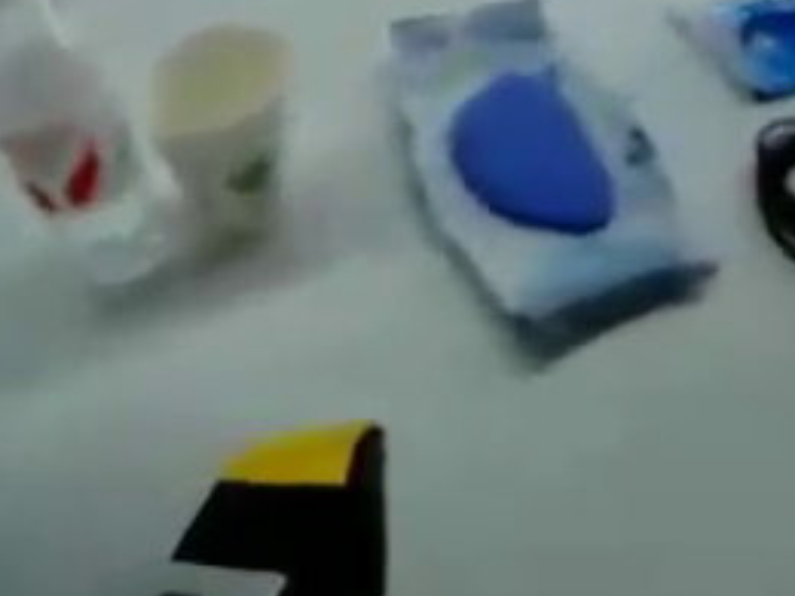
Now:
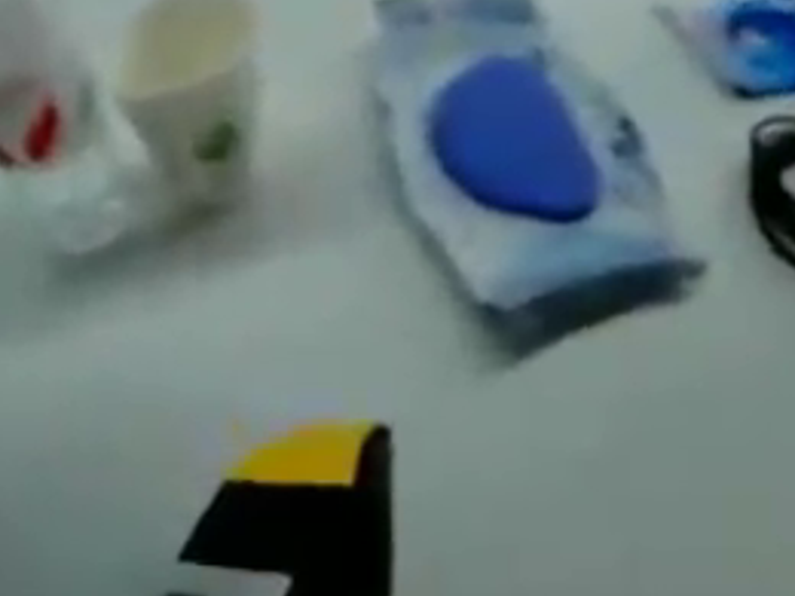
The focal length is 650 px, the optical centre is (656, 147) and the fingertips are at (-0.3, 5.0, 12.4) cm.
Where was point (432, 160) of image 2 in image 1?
[455, 177]
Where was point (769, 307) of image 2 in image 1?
[779, 304]
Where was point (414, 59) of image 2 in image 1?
[433, 80]
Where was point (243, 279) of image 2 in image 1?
[277, 303]
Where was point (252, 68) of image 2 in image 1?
[284, 106]
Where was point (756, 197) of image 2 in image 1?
[763, 199]
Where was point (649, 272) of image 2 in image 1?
[665, 275]
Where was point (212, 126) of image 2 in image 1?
[248, 162]
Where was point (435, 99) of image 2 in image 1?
[456, 118]
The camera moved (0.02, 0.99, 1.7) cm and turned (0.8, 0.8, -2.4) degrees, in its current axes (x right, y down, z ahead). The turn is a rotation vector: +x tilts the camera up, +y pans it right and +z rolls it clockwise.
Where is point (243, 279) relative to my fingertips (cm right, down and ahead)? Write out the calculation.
Match in image 1: (277, 303)
Lens distortion: too large to triangulate
Estimated depth ≈ 23.1 cm
Right of the camera ≈ -17.5 cm
Down from the camera ≈ 5.6 cm
From the fingertips = (right, down, depth) − fingertips = (-17.5, 5.6, 23.1) − (-0.3, 5.0, 12.4) = (-17.2, 0.6, 10.7) cm
Between the fingers? no
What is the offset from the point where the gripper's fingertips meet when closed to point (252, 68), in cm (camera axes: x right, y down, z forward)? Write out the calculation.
Match in image 1: (284, 106)
Lens distortion: too large to triangulate
Estimated depth ≈ 22.3 cm
Right of the camera ≈ -16.2 cm
Down from the camera ≈ -3.2 cm
From the fingertips = (right, down, depth) − fingertips = (-16.2, -3.2, 22.3) − (-0.3, 5.0, 12.4) = (-15.9, -8.2, 9.9) cm
Between the fingers? no
